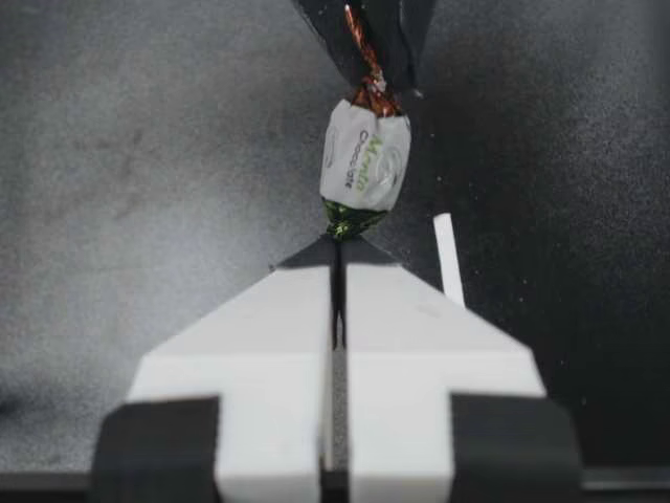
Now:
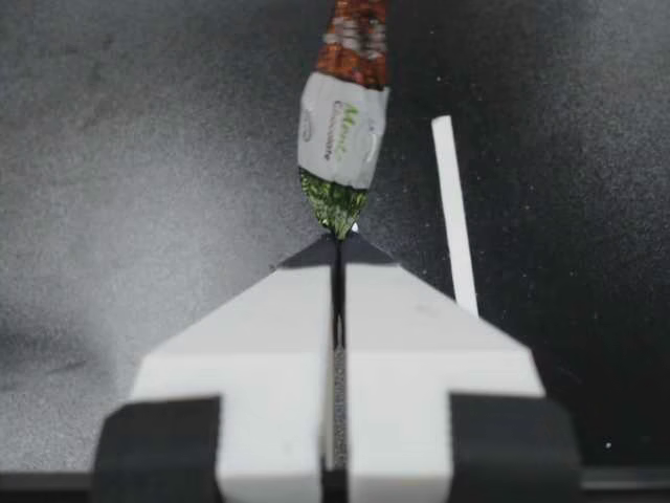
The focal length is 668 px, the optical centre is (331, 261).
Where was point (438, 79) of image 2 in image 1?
[438, 178]
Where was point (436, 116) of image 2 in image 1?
[437, 214]
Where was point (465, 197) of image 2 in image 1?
[465, 290]
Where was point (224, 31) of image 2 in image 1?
[244, 130]
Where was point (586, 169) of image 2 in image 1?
[574, 265]
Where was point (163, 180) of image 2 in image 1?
[191, 269]
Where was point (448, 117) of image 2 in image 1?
[448, 215]
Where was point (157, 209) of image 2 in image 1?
[186, 295]
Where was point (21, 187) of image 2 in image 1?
[61, 272]
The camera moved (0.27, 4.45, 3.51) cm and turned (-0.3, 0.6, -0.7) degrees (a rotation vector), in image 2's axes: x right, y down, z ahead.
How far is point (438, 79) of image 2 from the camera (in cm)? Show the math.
Match in image 1: (438, 178)
Lens distortion: small
Corrected for the turn = (438, 178) rotated by (0.3, -0.6, 0.7) degrees = (432, 176)
Shift in y = 176 - 79 = 97 px
Pixels from centre = 176 - 261 = -85 px
Depth = (focal length * move down - pixels from centre * move ahead) / shift = (668 * 4.45 - (-85) * 3.51) / 97 = (2972.6 - (-298.35)) / 97 = 3270.95 / 97 = 33.7 cm
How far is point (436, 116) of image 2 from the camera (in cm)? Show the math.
Match in image 1: (437, 214)
Lens distortion: small
Corrected for the turn = (437, 214) rotated by (0.3, -0.6, 0.7) degrees = (430, 212)
Shift in y = 212 - 116 = 96 px
Pixels from centre = 212 - 261 = -49 px
Depth = (focal length * move down - pixels from centre * move ahead) / shift = (668 * 4.45 - (-49) * 3.51) / 96 = (2972.6 - (-171.99)) / 96 = 3144.59 / 96 = 32.8 cm
